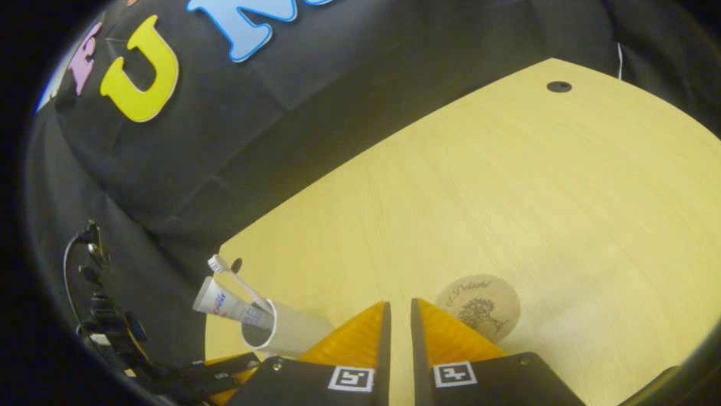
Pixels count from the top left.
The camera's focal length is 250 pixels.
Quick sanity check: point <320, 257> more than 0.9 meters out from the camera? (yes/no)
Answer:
no
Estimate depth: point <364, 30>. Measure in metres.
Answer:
approx. 0.424 meters
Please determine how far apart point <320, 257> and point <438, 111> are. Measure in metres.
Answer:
approx. 0.480 meters
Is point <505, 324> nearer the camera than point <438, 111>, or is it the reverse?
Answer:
point <505, 324>
